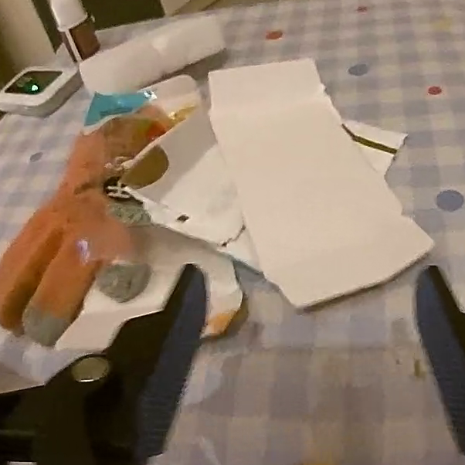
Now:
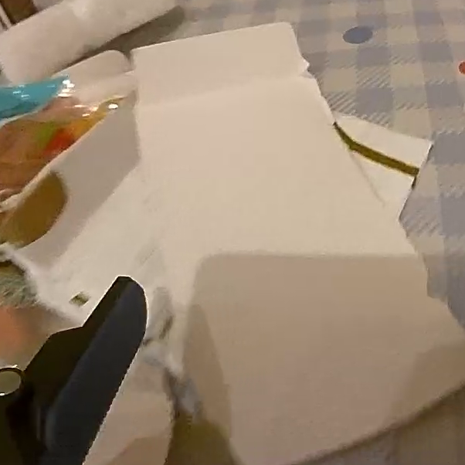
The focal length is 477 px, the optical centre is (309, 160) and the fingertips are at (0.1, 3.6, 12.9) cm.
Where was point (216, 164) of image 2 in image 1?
[266, 146]
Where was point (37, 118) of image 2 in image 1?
[134, 116]
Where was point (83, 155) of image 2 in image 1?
[176, 138]
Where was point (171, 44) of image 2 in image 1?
[234, 71]
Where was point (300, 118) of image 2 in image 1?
[319, 121]
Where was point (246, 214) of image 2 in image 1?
[287, 174]
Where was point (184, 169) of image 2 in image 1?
[246, 148]
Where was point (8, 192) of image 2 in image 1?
[124, 158]
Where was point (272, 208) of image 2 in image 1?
[303, 171]
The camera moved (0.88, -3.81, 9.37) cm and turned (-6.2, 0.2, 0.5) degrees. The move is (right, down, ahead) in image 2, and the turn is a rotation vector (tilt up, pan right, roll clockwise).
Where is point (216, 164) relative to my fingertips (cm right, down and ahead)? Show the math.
Match in image 1: (266, 146)
Lens distortion: small
With the camera's turn undone = (266, 146) rotated by (6.2, -0.2, -0.5) degrees = (264, 94)
Shift in y = 94 − 164 = -70 px
Pixels from centre = 94 − 160 = -66 px
Depth = (focal length × move down − pixels from centre × move ahead) ÷ shift = (477 × (-3.81) − (-66) × 9.37) ÷ (-70) = (-1817.37 − (-618.42)) ÷ (-70) = -1198.95 ÷ (-70) = 17.1 cm
Right of the camera = (x − centre x) × depth ÷ focal length = (216 − 309) × 17.1 ÷ 477 = -3.3 cm
Down from the camera = (y − centre y) × depth ÷ focal length = (164 − 160) × 17.1 ÷ 477 = 0.1 cm
Offset = (right, down, depth) − fingertips = (-3.3, 0.1, 17.1) − (0.1, 3.6, 12.9) = (-3.4, -3.5, 4.2) cm
Between the fingers? no
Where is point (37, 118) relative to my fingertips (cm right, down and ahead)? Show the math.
Match in image 1: (134, 116)
Lens distortion: too large to triangulate
Depth by eye ≈ 18.3 cm
Right of the camera ≈ -11.9 cm
Down from the camera ≈ -1.8 cm
Offset = (right, down, depth) − fingertips = (-11.9, -1.8, 18.3) − (0.1, 3.6, 12.9) = (-12.0, -5.4, 5.4) cm
Between the fingers? no
